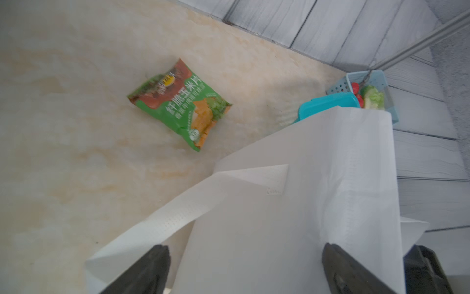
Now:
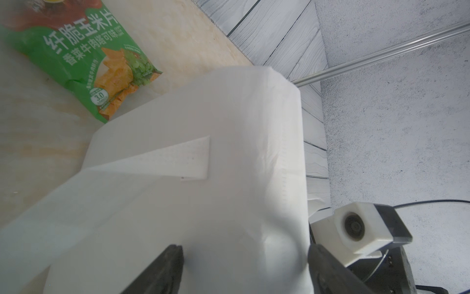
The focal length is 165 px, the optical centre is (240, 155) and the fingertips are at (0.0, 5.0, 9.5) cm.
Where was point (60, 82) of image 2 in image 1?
[175, 130]
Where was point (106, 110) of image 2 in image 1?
[198, 142]
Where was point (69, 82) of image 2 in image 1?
[179, 129]
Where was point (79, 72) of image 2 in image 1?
[183, 121]
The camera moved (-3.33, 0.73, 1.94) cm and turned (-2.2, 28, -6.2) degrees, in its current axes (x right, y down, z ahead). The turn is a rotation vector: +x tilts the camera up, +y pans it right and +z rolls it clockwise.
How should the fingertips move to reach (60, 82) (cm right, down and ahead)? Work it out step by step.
Same point in image 1: (175, 130)
Lens distortion: small, but non-square pixels can throw off triangulation
Depth by eye: about 18.9 cm
Right of the camera: about -20.7 cm
Down from the camera: about -7.9 cm
Offset = (right, down, depth) - fingertips = (-20.7, -7.9, 18.9) - (0.0, 5.0, 9.5) = (-20.7, -12.9, 9.4) cm
If I closed now, would that point be between the fingertips? no
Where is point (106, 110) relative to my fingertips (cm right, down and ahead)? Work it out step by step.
Same point in image 1: (198, 142)
Lens distortion: small, but non-square pixels can throw off triangulation
Depth by eye: about 21.4 cm
Right of the camera: about -17.6 cm
Down from the camera: about -5.6 cm
Offset = (right, down, depth) - fingertips = (-17.6, -5.6, 21.4) - (0.0, 5.0, 9.5) = (-17.6, -10.6, 11.9) cm
If I closed now, would that point be between the fingertips? no
